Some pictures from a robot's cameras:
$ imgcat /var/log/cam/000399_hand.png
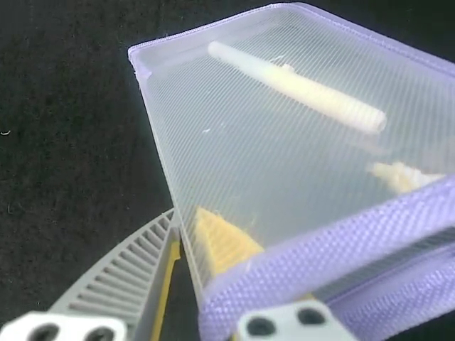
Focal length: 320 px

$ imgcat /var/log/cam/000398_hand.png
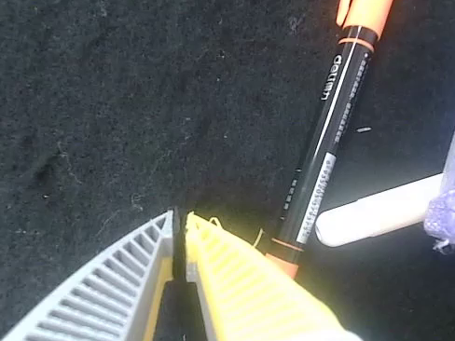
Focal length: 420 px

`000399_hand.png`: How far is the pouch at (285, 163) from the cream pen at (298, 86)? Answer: ~0.069 m
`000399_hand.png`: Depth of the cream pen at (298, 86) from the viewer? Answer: ~0.246 m
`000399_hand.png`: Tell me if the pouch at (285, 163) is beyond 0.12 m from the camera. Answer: yep
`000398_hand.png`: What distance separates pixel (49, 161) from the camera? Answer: ~0.140 m
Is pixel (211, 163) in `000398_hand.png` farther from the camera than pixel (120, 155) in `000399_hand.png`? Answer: nope
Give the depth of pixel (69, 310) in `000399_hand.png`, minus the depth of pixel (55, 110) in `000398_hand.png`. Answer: -0.062 m
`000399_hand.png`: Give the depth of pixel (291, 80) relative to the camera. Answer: ~0.250 m
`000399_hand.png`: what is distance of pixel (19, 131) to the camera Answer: ~0.267 m
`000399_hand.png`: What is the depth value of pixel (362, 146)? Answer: ~0.218 m
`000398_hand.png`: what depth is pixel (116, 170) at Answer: ~0.140 m
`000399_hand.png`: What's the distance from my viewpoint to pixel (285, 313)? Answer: ~0.072 m
